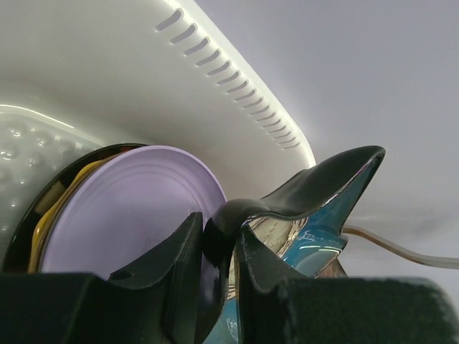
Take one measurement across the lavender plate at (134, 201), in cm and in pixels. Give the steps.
True size ≈ 15.2 cm
Opposite edges: (41, 258), (203, 164)
Size in the image = √((203 − 41)² + (258 − 164)²) = 187 px
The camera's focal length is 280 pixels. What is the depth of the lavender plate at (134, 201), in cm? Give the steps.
Distance from the camera = focal length × true size ÷ size in the image = 280 × 15.2 ÷ 187 = 22.8 cm
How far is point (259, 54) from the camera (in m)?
0.210
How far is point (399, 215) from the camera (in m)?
0.500
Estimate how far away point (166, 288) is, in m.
0.068
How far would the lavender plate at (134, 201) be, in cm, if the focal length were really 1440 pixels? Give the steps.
Distance from the camera = focal length × true size ÷ size in the image = 1440 × 15.2 ÷ 187 = 117.0 cm
